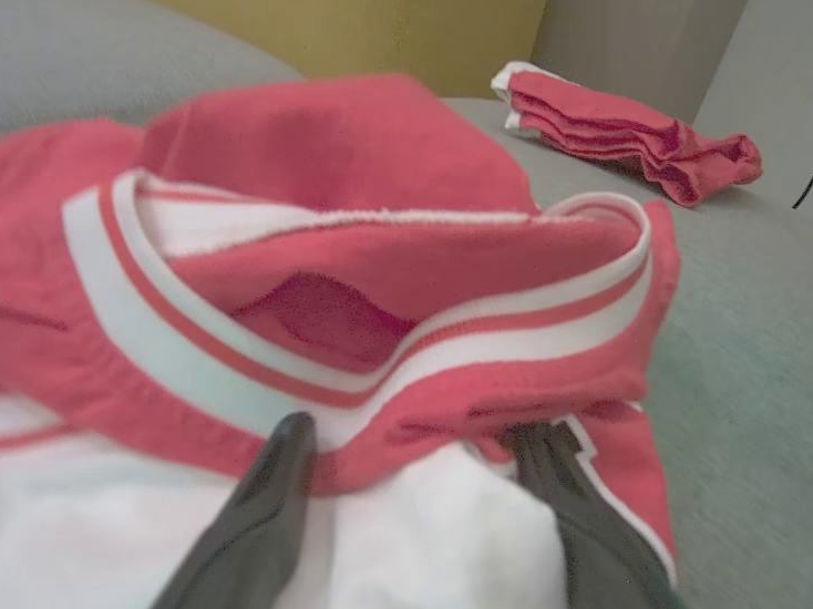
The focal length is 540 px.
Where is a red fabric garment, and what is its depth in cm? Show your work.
Pixel: (594, 125)
Opposite edges: (505, 101), (749, 182)
Size in pixels = sqrt((749 - 505)^2 + (182 - 101)^2) = 257 px
Physical size ≈ 18.5 cm
Depth = focal length * physical size / size in pixels = 540 * 18.5 / 257 = 38.9 cm
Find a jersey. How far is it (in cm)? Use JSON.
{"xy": [13, 358], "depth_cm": 10.3}
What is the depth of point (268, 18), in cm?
69.3
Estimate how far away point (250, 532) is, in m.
0.08
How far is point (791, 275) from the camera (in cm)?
33.7
